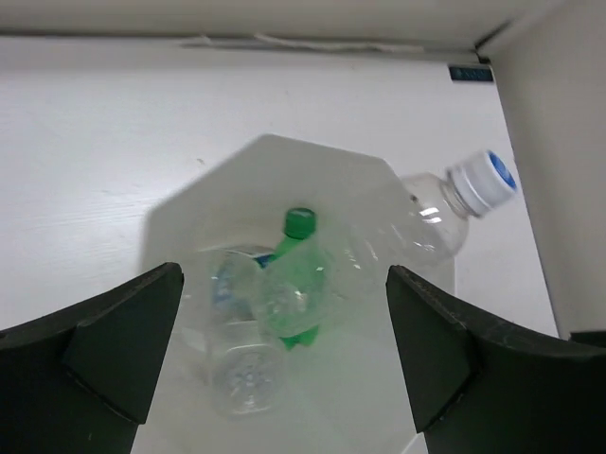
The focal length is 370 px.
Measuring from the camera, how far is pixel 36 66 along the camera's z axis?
0.445m

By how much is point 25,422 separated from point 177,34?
1.851 ft

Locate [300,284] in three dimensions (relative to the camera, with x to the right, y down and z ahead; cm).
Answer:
(0.4, 4.8, 33.2)

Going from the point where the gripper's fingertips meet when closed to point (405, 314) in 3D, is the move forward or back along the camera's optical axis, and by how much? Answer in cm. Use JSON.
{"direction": "back", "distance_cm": 2.5}

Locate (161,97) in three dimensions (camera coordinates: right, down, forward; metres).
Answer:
(-0.179, -0.177, 0.492)

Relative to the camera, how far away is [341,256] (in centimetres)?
33.9

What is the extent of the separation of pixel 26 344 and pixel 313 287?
0.274 m

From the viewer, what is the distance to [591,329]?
67.9 centimetres

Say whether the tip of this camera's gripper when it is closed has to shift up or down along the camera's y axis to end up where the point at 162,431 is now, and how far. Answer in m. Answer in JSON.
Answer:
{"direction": "down", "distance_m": 0.209}

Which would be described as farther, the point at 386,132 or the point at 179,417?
the point at 386,132

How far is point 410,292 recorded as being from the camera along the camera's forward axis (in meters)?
0.119

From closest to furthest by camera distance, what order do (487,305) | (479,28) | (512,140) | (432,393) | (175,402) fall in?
(432,393)
(175,402)
(487,305)
(479,28)
(512,140)

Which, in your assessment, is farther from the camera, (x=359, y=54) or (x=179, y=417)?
(x=359, y=54)

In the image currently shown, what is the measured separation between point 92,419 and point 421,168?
0.615 meters

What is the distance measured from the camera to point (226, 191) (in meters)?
0.242

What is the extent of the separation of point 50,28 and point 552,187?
2.768 feet

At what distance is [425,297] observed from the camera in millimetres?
106

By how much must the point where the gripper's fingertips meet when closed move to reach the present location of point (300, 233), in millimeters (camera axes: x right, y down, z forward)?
(10, -14, 184)

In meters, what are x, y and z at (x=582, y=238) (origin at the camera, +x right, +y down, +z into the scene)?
(0.517, 0.015, 0.662)

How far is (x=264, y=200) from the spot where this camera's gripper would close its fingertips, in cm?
14.0

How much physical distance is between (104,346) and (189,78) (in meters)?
0.490

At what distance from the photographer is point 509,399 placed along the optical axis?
0.210 ft

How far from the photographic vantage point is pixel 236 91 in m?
0.530

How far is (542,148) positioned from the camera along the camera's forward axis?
0.699 m

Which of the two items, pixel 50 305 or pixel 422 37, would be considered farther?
pixel 422 37

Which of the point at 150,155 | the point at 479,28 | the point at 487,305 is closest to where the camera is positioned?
the point at 150,155

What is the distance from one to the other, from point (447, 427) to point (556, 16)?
31.52 inches
